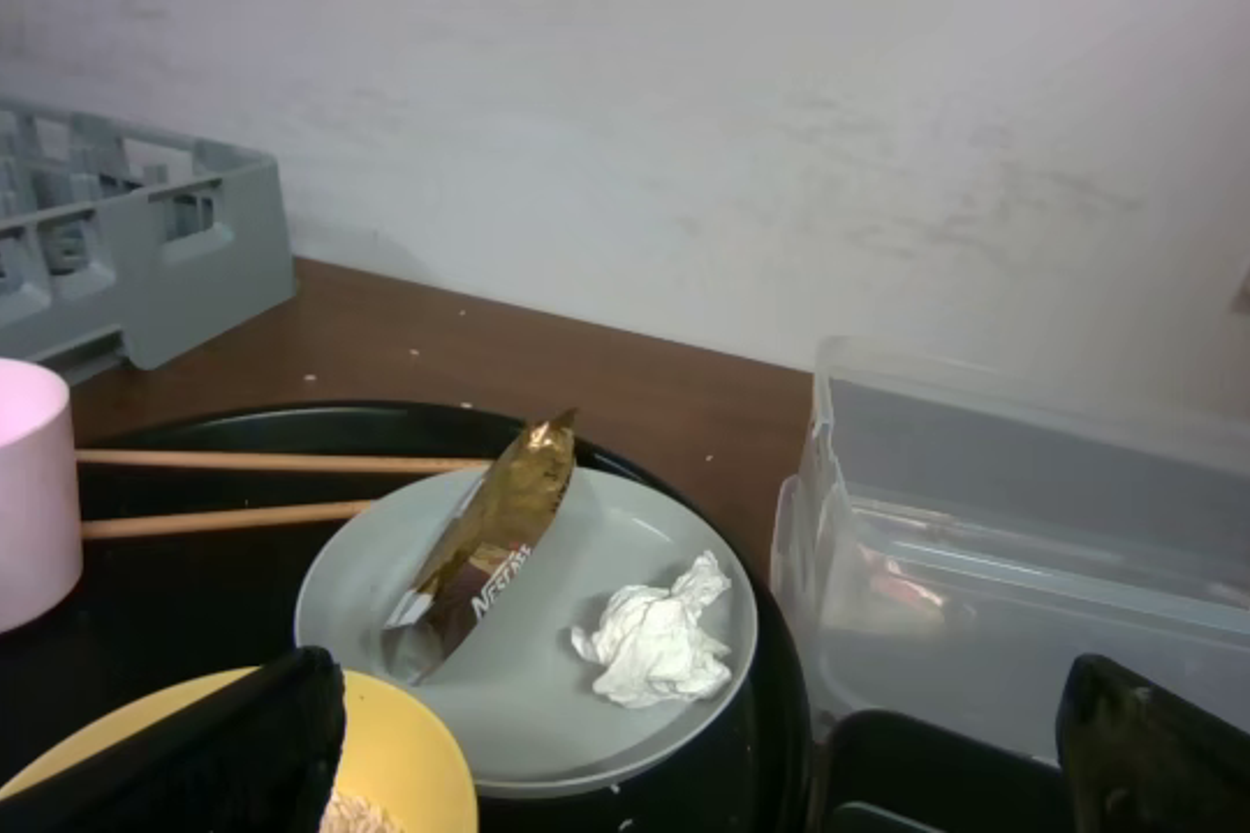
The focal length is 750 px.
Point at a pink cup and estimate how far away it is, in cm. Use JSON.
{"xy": [21, 521], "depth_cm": 26.0}
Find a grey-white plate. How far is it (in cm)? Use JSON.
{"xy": [552, 741], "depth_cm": 27.3}
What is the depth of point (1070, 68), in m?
0.506
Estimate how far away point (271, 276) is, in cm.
55.1
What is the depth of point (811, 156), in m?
0.556
